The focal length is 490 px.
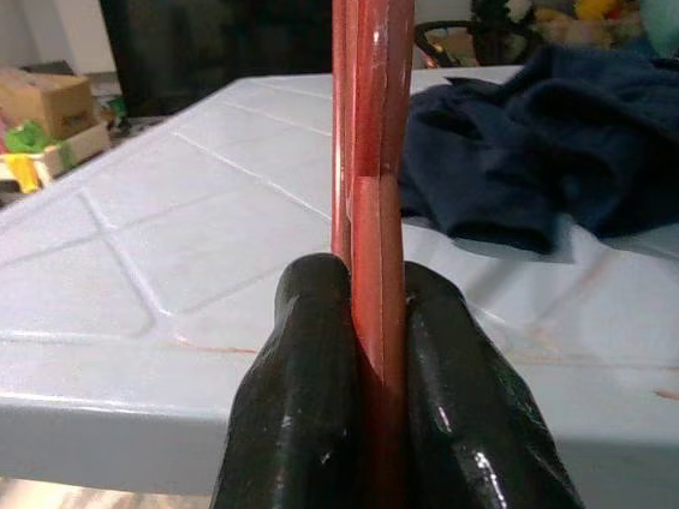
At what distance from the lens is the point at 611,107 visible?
23.4cm

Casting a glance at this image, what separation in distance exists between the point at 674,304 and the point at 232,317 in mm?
186

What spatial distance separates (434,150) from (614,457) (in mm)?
191

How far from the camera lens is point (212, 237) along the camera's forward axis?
28.2cm

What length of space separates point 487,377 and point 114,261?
242 mm

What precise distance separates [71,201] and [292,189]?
0.159 metres

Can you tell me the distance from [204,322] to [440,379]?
16.1cm

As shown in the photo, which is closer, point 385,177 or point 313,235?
point 385,177

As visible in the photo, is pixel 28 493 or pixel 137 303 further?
pixel 28 493

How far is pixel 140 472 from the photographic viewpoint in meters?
0.169

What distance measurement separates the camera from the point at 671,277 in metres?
0.222

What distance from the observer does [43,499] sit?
3.090 feet

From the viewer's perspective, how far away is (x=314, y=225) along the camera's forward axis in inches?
11.30

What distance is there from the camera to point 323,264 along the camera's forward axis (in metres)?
0.087

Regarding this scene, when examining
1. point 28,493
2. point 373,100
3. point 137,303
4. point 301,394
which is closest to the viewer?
point 301,394

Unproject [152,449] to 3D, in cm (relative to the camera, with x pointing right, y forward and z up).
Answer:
(-6.3, 16.4, -6.5)

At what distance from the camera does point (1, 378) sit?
178mm

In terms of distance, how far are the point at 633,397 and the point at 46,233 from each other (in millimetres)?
312

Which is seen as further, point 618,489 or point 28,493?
point 28,493

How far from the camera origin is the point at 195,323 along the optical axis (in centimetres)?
20.5

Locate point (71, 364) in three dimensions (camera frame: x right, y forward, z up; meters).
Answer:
(-0.101, 0.183, -0.041)

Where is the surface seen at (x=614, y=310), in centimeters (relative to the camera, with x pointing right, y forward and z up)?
(11.4, 20.4, -2.3)

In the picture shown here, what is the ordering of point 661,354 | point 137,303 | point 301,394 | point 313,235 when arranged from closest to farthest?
point 301,394, point 661,354, point 137,303, point 313,235
